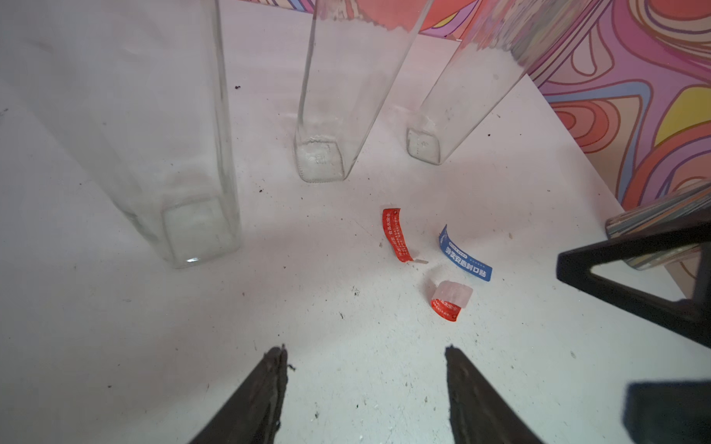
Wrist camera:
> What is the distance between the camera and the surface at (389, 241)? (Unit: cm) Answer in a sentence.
The depth is 26.7 centimetres.
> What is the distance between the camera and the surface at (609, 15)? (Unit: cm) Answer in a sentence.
The depth is 49.0 centimetres.
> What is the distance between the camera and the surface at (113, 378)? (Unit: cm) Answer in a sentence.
The depth is 16.7 centimetres.
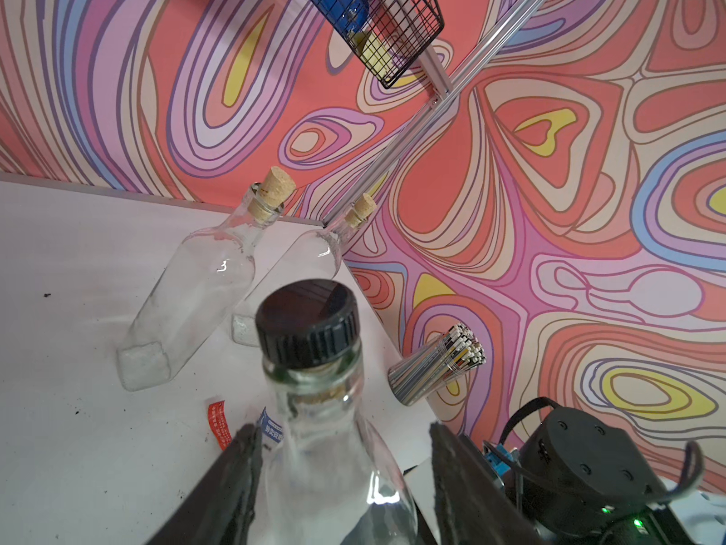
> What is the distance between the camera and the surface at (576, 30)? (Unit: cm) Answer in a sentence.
The depth is 63.8 centimetres.
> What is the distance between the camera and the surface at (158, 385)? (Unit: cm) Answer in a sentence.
The depth is 33.4 centimetres.
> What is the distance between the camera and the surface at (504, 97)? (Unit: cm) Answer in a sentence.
The depth is 70.6 centimetres.
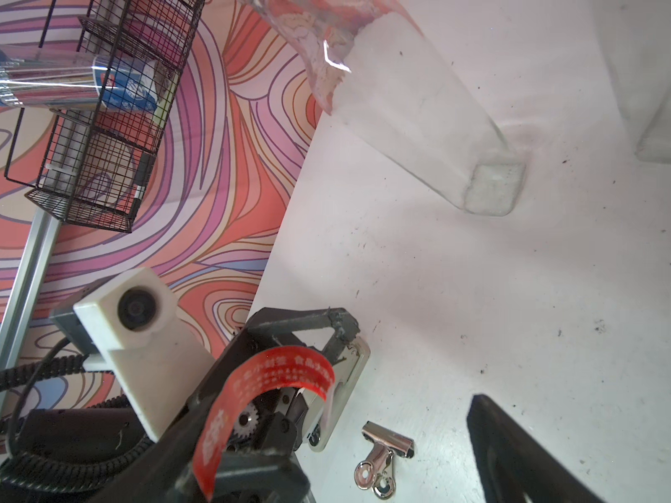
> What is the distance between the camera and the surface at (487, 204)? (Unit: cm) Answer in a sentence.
The depth is 27.4 centimetres.
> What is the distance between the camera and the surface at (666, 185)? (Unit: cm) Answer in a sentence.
The depth is 17.7 centimetres.
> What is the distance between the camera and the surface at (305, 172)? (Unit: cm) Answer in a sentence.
The depth is 62.6 centimetres.
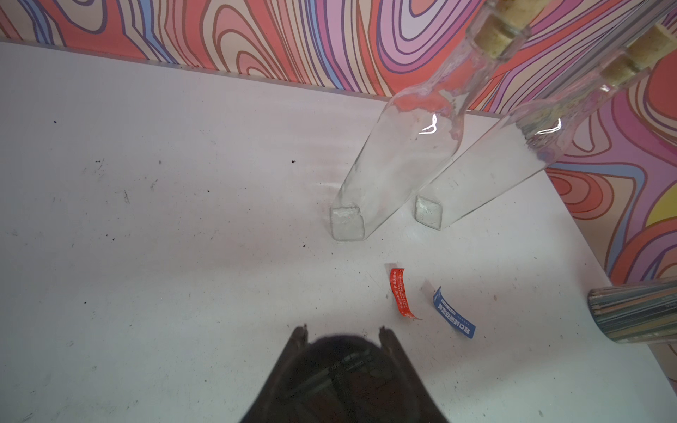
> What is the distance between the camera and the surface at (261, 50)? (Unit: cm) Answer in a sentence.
The depth is 40.2 centimetres.
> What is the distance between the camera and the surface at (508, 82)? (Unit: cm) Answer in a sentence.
The depth is 57.5 centimetres.
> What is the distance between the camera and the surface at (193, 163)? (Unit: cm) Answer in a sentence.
The depth is 31.2 centimetres.
